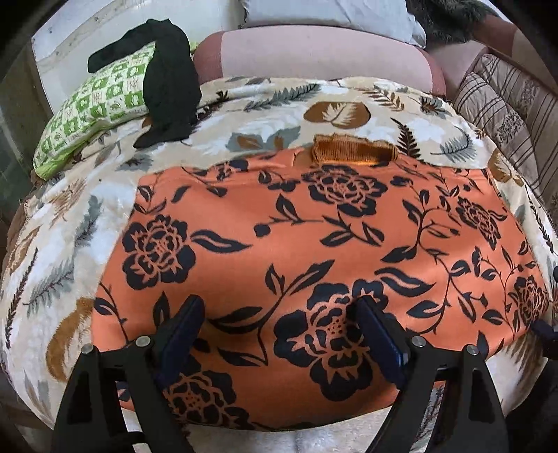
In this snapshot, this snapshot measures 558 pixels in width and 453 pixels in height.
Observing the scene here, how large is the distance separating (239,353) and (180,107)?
17.13 inches

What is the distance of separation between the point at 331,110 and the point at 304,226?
31.9 centimetres

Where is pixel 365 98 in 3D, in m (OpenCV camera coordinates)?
(0.204, -0.330, 0.390)

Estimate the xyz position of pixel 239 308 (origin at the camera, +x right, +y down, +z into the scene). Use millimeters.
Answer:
(-23, 41, 120)

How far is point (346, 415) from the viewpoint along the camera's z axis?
0.079 metres

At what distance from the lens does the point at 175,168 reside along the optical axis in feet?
0.635

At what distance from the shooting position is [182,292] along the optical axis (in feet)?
0.423

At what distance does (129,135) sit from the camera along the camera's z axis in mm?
340

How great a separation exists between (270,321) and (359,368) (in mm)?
57

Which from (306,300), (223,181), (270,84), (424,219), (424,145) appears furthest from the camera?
(270,84)

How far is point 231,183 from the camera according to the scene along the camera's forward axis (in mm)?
191

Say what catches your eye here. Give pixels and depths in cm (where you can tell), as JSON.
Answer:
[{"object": "cream leaf-print blanket", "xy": [87, 216]}, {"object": "black cloth", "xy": [171, 80], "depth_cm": 31.7}, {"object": "green checked pillow", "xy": [98, 105]}]

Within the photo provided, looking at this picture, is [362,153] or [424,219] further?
[362,153]

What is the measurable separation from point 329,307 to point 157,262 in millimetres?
127

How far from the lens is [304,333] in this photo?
109mm

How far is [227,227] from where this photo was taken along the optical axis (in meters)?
0.155

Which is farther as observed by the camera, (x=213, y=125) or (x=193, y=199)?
(x=213, y=125)

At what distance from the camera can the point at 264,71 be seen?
0.417 metres
